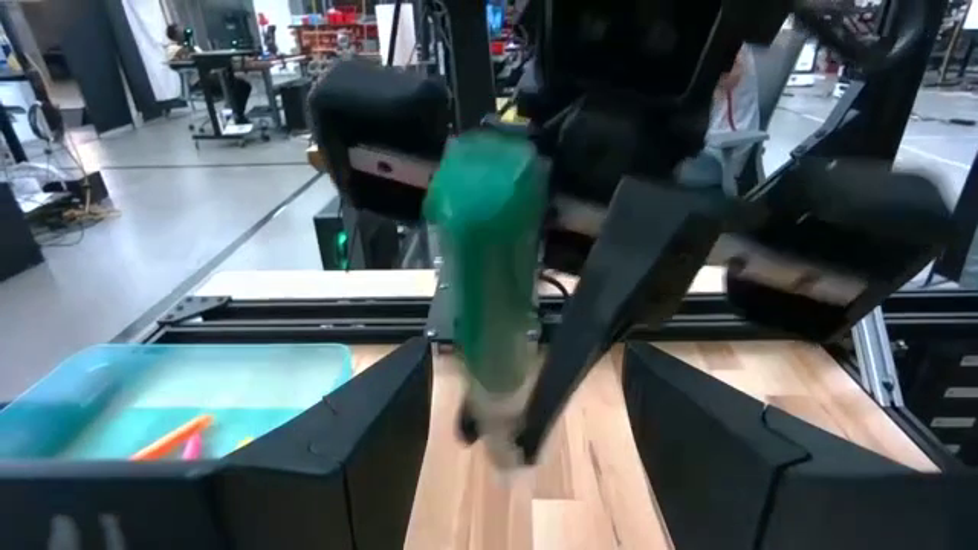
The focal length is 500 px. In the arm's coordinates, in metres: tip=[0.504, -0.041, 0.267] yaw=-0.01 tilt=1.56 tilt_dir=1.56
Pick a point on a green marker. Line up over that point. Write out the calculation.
Green marker: pixel (486, 260)
Spot straight below the gripper: (537, 399)
Offset right in the image ≈ -0.011 m
Offset up in the image ≈ 0.000 m
Image right, in the arm's axes = (cos(yaw), sin(yaw)) = (cos(-0.01), sin(-0.01)) = (1.000, -0.010)
Image up, in the arm's axes = (-sin(yaw), cos(yaw)) = (0.010, 1.000)
Move = offset right × image right + offset up × image up = -0.011 × (1.000, -0.010) + 0.000 × (0.010, 1.000) = (-0.011, 0.000) m
Target = tip + move = (0.504, -0.041) + (-0.011, 0.000) = (0.493, -0.041) m
Distance to move = √((-0.011)² + 0.000²) = 0.011 m
Lined up before moving (within 0.02 m)? 0.011 < 0.02, so yes
